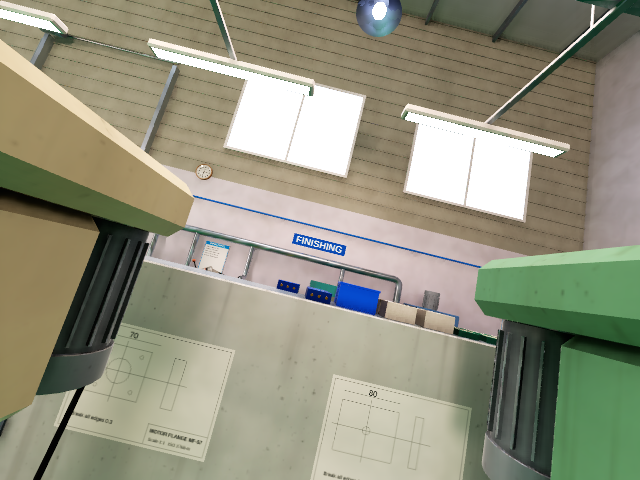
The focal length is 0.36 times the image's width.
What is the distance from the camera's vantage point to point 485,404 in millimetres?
742

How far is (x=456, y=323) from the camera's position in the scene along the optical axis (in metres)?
3.792

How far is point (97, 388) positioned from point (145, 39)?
6858 mm

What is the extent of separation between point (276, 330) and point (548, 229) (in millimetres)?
6098

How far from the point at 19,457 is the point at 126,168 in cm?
88.9

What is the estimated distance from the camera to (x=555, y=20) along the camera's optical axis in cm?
491.4

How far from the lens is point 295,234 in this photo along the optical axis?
4.572m

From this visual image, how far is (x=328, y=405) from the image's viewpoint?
722 millimetres

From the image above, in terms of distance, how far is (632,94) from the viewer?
4590 mm

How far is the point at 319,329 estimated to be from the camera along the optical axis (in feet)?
2.472

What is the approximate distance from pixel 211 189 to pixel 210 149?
0.786m

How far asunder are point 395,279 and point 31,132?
4382 millimetres

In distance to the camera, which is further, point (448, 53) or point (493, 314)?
point (448, 53)

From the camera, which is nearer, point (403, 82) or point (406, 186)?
point (406, 186)

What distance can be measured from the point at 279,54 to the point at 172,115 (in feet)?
8.099

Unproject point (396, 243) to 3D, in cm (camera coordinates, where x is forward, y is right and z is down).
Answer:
(463.8, 141.4, 6.5)

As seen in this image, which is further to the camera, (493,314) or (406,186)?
(406,186)

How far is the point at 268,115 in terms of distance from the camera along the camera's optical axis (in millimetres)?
4875

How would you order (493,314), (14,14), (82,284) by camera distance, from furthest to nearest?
1. (14,14)
2. (493,314)
3. (82,284)

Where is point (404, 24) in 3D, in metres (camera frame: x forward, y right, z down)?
(5.365, 1.807, -4.609)

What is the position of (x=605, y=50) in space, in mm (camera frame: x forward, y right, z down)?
(5202, 5920, -3929)

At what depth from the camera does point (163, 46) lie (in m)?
1.743

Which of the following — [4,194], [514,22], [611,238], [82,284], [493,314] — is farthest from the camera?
[514,22]
